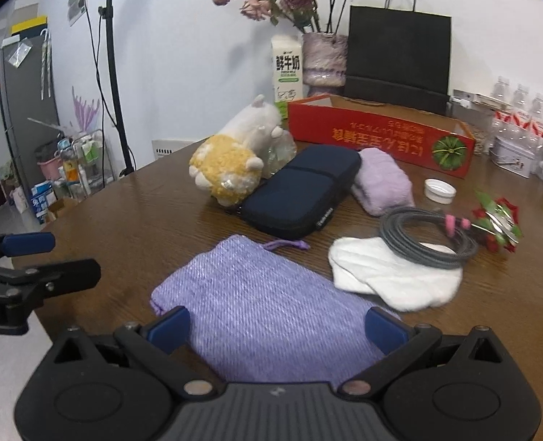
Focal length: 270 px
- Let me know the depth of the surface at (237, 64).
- About 0.821 meters
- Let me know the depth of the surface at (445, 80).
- About 0.443 meters
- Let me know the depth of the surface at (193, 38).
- About 0.834 meters
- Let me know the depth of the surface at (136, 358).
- About 0.063 meters
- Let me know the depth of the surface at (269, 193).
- About 0.238 meters
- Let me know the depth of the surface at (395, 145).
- About 0.386 meters
